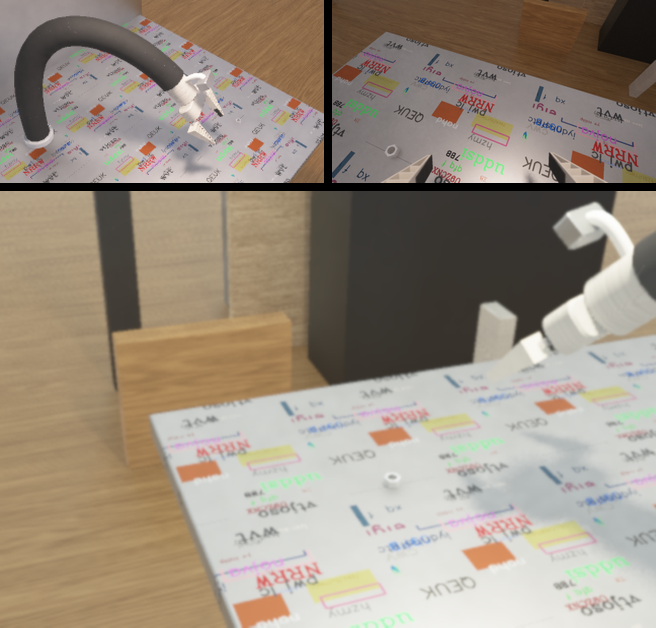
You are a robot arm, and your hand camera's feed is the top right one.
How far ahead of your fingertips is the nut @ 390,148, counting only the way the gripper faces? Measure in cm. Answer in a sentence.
The remaining forward travel before the fingers are even with the nut @ 390,148 is 11.4cm.
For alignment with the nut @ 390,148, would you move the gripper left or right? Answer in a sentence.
With the gripper as reference, the nut @ 390,148 sits to the left.
